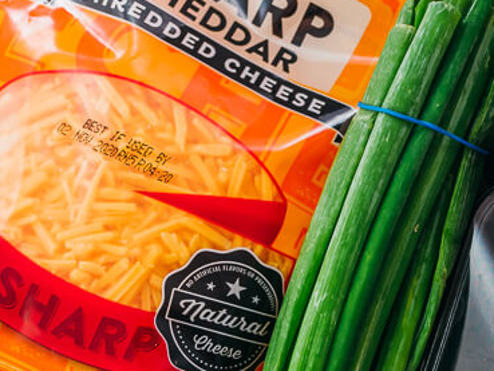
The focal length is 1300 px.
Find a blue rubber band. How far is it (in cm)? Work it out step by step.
Pixel: (422, 123)
Edge pixels: (360, 102), (489, 153)
Size in the image = √((489 − 360)² + (153 − 102)²) = 139 px
Real size ≈ 4.5 cm
Depth = focal length × real size ÷ size in the image = 1300 × 4.5 ÷ 139 = 42.1 cm
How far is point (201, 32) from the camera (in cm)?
45.1
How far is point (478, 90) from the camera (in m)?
0.430
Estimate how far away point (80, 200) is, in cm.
43.9
